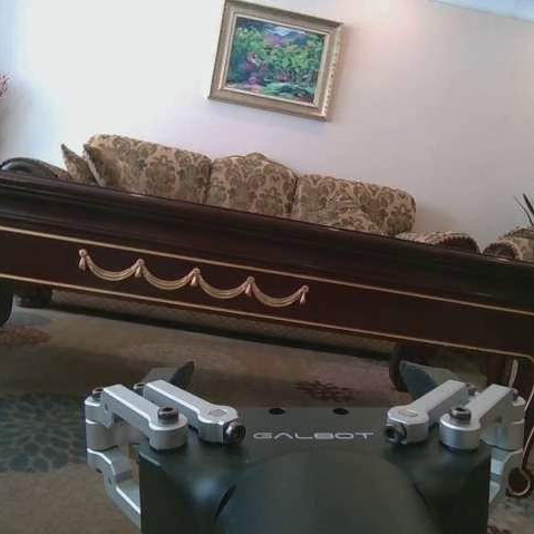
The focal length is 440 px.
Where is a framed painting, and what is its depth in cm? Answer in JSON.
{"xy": [275, 60], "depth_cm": 286.4}
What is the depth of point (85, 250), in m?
0.840
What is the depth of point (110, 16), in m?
2.782
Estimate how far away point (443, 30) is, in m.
2.940
